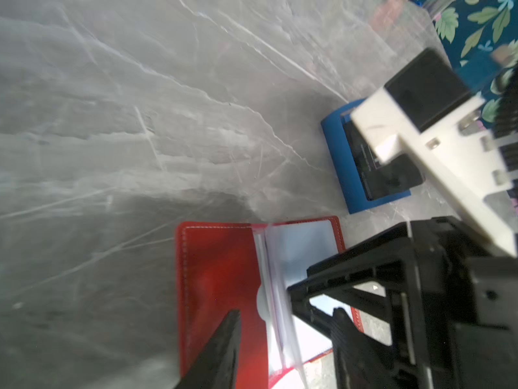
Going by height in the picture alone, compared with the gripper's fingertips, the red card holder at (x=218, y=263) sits higher.
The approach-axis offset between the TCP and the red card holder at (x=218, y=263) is 6.0 cm.
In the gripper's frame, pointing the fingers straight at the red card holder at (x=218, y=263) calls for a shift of 5.0 cm to the left and 2.3 cm down.
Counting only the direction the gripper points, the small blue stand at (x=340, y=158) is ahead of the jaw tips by 16.6 cm.
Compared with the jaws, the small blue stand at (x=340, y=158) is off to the right.
